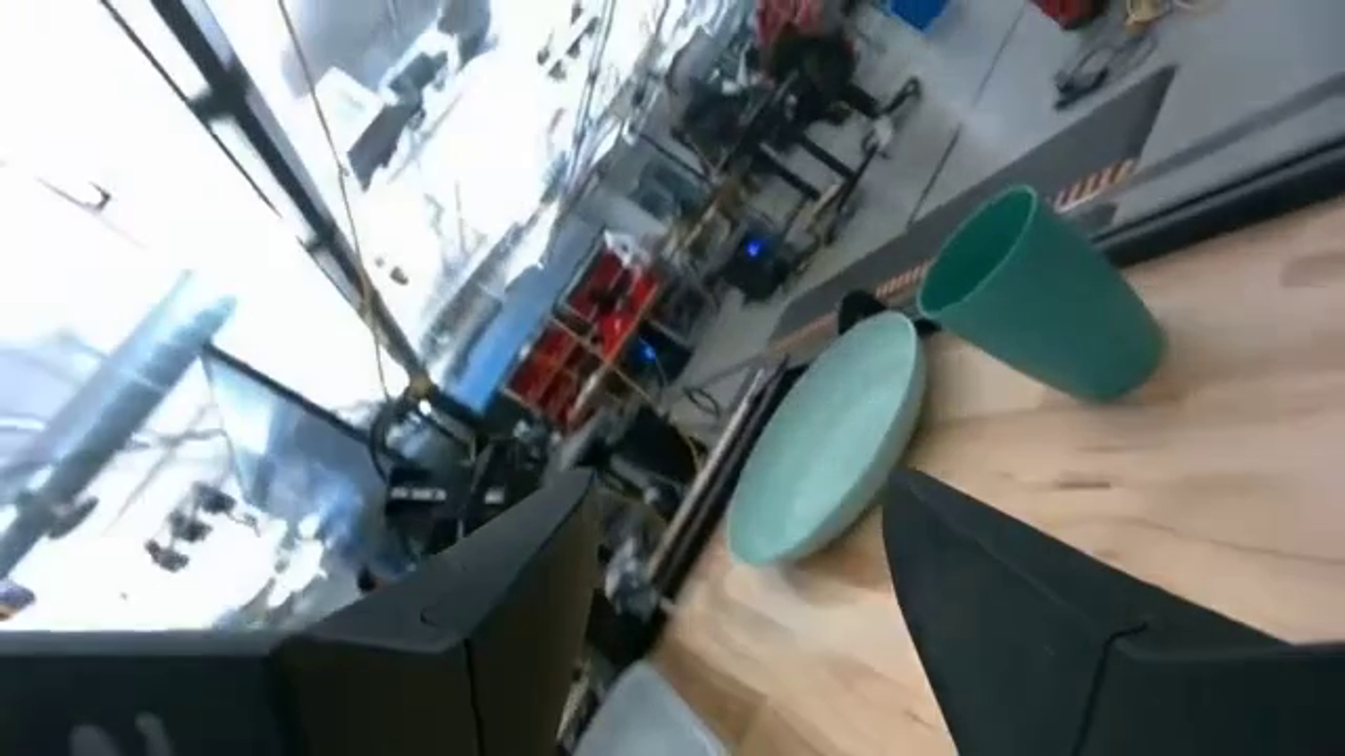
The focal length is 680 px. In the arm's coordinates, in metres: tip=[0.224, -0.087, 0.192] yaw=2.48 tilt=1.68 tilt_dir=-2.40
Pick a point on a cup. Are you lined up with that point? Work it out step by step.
Cup: at (1041, 297)
Spot straight below the gripper: below the image
Offset right in the image: about 0.111 m
Offset up in the image: about 0.223 m
Image right, in the arm's axes = (cos(yaw), sin(yaw)) = (cos(2.48), sin(2.48)) = (-0.789, 0.614)
Image up, in the arm's axes = (-sin(yaw), cos(yaw)) = (-0.614, -0.789)
Move = offset right * image right + offset up * image up = 0.111 * (-0.789, 0.614) + 0.223 * (-0.614, -0.789) = (-0.225, -0.108) m
New position = tip + move = (0.224, -0.087) + (-0.225, -0.108) = (-0.001, -0.195) m
Distance to move = sqrt((-0.225)^2 + (-0.108)^2) = 0.250 m
Lined up (within 0.02 m)? 0.250 >= 0.02, so no
